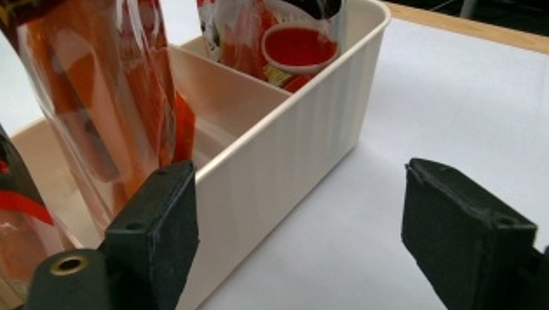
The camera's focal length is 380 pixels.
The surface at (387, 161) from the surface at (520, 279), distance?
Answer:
7.3 in
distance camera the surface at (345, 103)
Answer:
8.0 in
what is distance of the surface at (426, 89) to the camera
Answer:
12.1 in
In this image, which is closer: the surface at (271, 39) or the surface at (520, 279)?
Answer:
The surface at (520, 279)
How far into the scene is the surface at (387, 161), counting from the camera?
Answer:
9.9 in
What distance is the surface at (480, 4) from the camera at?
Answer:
72.5 in
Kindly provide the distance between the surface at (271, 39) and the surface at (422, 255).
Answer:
5.7 in
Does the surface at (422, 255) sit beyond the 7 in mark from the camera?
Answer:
Nope
